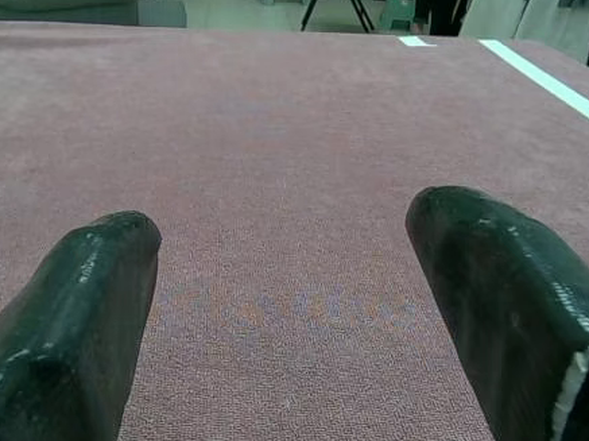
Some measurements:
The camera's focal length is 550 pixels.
How far back from the lens is the spot at column 77, row 294?
0.066 m
Can you measure the spot at column 394, row 49 to the spot at column 139, row 232?
0.557 m
Would you say the spot at column 139, row 232 or the spot at column 70, row 154 is farther from the camera?
the spot at column 70, row 154
